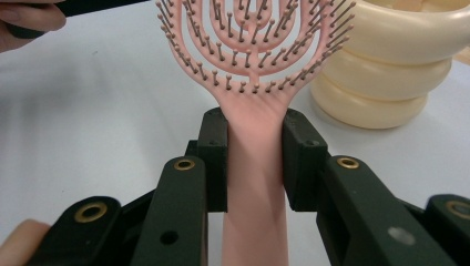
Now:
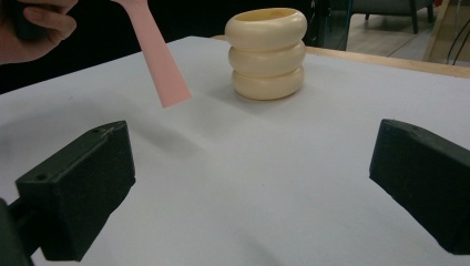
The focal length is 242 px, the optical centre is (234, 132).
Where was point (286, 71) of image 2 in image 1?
[403, 97]
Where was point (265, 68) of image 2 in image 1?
[373, 87]
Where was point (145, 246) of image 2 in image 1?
out of view
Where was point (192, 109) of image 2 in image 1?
hidden
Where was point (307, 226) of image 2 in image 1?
out of view
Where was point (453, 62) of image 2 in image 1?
out of view
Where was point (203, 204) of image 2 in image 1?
out of view
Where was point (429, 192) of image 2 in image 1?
on the gripper
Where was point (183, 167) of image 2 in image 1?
hidden
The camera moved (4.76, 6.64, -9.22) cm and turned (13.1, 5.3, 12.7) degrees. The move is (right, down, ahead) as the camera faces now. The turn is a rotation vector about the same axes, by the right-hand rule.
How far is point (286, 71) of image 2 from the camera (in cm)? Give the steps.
Same point in image 1: (403, 97)
Lens distortion: small
With the camera's turn undone = (403, 97) rotated by (-13.1, -5.3, -12.7) degrees = (364, 121)
Parallax in x = 364 − 286 = 78 px
Pixels from centre = 364 − 234 = 130 px
Depth = (focal length × move right − pixels from centre × move ahead) ÷ parallax = (242 × 4.76 − 130 × (-9.22)) ÷ 78 = (1151.92 − (-1198.6)) ÷ 78 = 2350.52 ÷ 78 = 30.1 cm
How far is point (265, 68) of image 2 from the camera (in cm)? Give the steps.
Same point in image 1: (373, 87)
Lens distortion: small
With the camera's turn undone = (373, 87) rotated by (-13.1, -5.3, -12.7) degrees = (335, 118)
Parallax in x = 335 − 265 = 70 px
Pixels from centre = 335 − 234 = 101 px
Depth = (focal length × move right − pixels from centre × move ahead) ÷ parallax = (242 × 4.76 − 101 × (-9.22)) ÷ 70 = (1151.92 − (-931.22)) ÷ 70 = 2083.14 ÷ 70 = 29.8 cm
